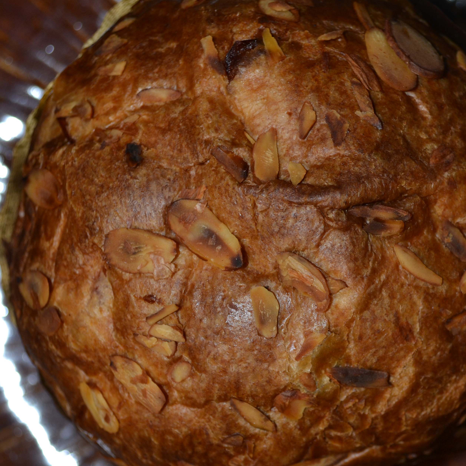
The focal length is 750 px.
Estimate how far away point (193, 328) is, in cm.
18.3
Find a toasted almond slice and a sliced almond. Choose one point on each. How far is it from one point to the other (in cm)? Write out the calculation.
Toasted almond slice: pixel (140, 251), depth ≈ 18.2 cm
Sliced almond: pixel (205, 234), depth ≈ 17.9 cm
Difference in the image plane ≈ 1.7 cm
Depth difference = 18.2 - 17.9 = 0.3 cm
Total distance = sqrt(difference in the image plane^2 + depth difference^2) = sqrt(1.7^2 + 0.3^2) = 1.7 cm
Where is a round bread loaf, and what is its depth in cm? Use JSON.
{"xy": [271, 238], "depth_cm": 17.9}
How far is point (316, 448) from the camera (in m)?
0.191
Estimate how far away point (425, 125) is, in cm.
18.5
